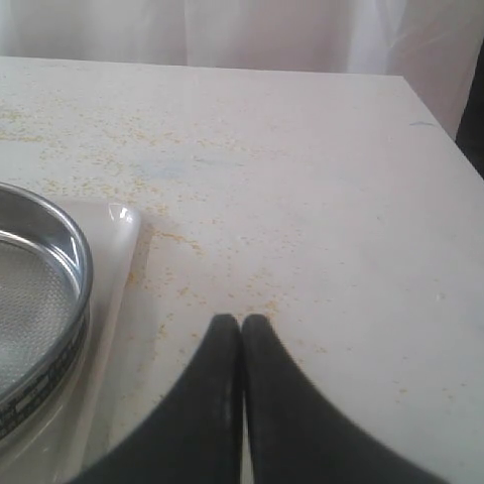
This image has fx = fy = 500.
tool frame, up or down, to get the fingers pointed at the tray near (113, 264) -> Down
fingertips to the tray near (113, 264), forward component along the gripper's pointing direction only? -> 22.6 cm
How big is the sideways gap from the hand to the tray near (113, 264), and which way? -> Left: 8.4 cm
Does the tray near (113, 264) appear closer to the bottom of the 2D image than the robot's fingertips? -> No
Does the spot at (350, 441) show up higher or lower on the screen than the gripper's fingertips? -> Lower
